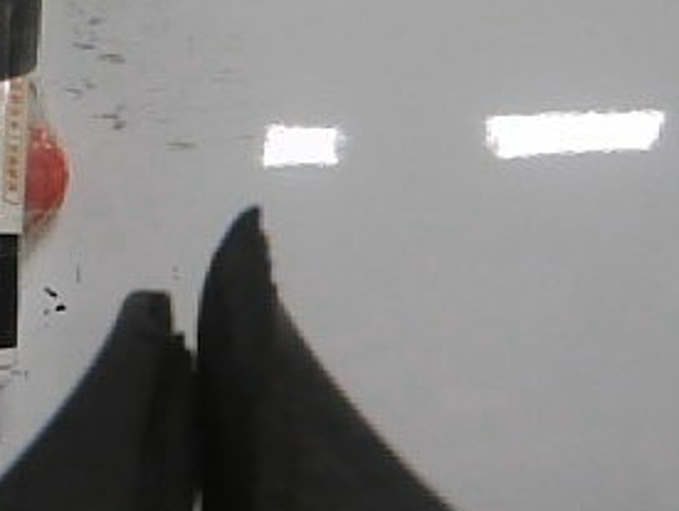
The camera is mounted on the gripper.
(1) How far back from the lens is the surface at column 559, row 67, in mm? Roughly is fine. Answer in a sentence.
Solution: Relative to the camera, the surface at column 559, row 67 sits at a depth of 338 millimeters.
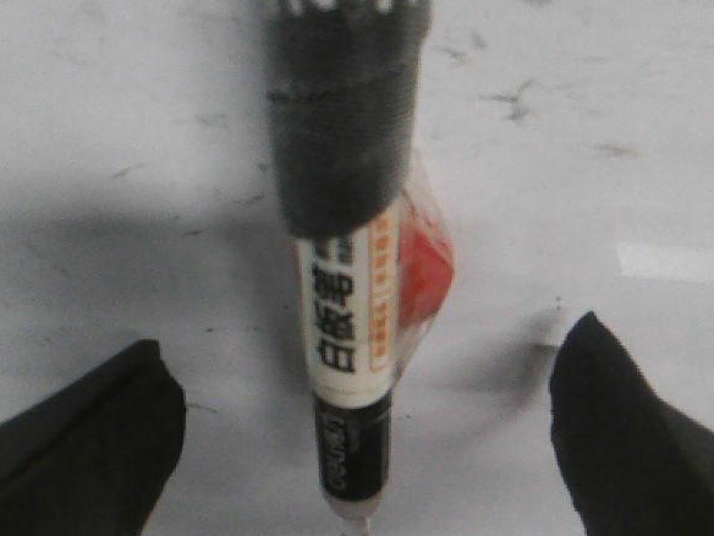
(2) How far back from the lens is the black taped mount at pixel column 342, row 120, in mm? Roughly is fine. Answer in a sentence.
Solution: Relative to the camera, the black taped mount at pixel column 342, row 120 sits at a depth of 73 millimeters.
